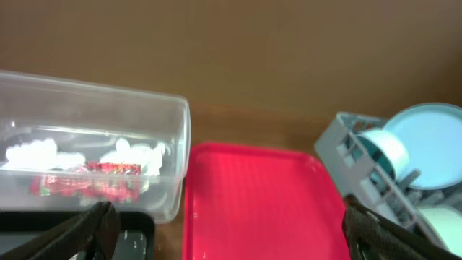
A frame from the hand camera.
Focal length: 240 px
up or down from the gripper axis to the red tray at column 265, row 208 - down
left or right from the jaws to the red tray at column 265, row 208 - right
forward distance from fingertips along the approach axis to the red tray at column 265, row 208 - 24 cm
